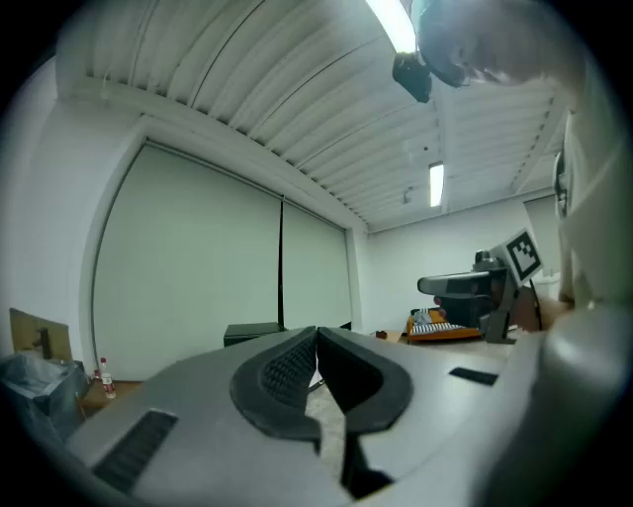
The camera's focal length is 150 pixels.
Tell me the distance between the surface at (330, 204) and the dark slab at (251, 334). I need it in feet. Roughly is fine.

roughly 8 feet

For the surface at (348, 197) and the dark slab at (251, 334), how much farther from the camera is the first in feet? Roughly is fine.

Around 6 feet deeper.

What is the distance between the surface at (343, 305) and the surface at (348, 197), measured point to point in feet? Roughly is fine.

Just about 7 feet.

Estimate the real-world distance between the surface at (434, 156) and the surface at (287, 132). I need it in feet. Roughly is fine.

Best guess: 7 feet.

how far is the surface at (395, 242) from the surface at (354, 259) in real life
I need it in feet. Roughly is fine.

Roughly 5 feet.

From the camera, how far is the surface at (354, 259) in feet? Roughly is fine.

Roughly 10 feet from the viewpoint.

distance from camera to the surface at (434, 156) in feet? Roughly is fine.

The depth is 5 feet.

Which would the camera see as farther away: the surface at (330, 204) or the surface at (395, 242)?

The surface at (395, 242) sits farther back.

